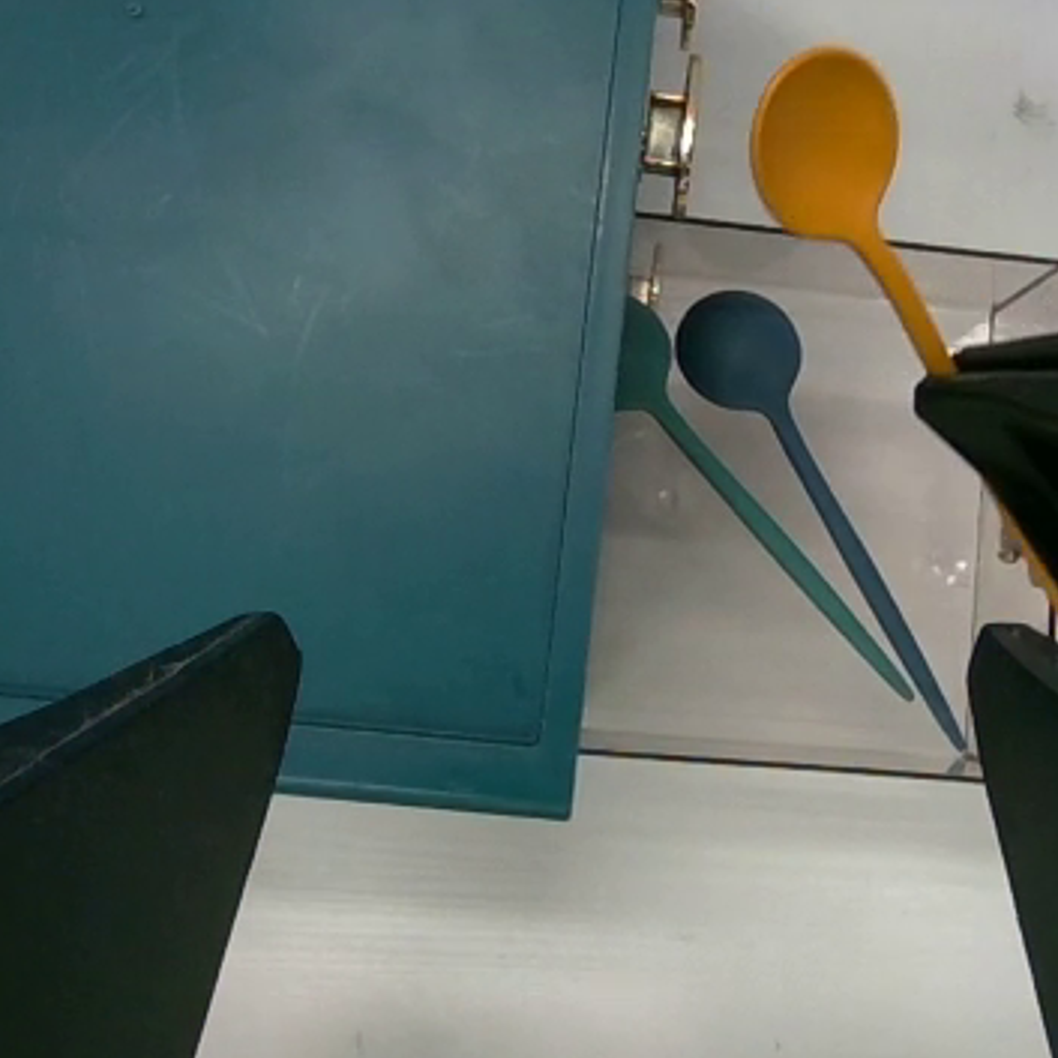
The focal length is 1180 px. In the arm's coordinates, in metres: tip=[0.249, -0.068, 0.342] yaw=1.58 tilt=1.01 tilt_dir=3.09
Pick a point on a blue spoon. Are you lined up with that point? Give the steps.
Blue spoon: at (744, 343)
Spot straight below the gripper: (606, 646)
Gap right in the picture: about 0.049 m
Gap up in the picture: about 0.101 m
Picture right, in the arm's axes = (cos(yaw), sin(yaw)) = (cos(1.58), sin(1.58)) = (-0.009, 1.000)
Picture up, in the arm's axes = (-sin(yaw), cos(yaw)) = (-1.000, -0.009)
Move = gap right * picture right + gap up * picture up = 0.049 * (-0.009, 1.000) + 0.101 * (-1.000, -0.009) = (-0.101, 0.048) m
Target = tip + move = (0.249, -0.068) + (-0.101, 0.048) = (0.148, -0.020) m
Distance to move = sqrt((-0.101)^2 + 0.048^2) = 0.112 m
Lined up (within 0.02 m)? 0.112 >= 0.02, so no
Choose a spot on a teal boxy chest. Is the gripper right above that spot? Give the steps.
Teal boxy chest: at (178, 223)
Spot straight below the gripper: (606, 646)
Gap right in the picture: about -0.093 m
Gap up in the picture: about 0.090 m
Picture right, in the arm's axes = (cos(yaw), sin(yaw)) = (cos(1.58), sin(1.58)) = (-0.009, 1.000)
Picture up, in the arm's axes = (-sin(yaw), cos(yaw)) = (-1.000, -0.009)
Move = gap right * picture right + gap up * picture up = -0.093 * (-0.009, 1.000) + 0.090 * (-1.000, -0.009) = (-0.089, -0.094) m
Target = tip + move = (0.249, -0.068) + (-0.089, -0.094) = (0.160, -0.162) m
Distance to move = sqrt((-0.089)^2 + (-0.094)^2) = 0.129 m
Lined up (within 0.02 m)? 0.129 >= 0.02, so no
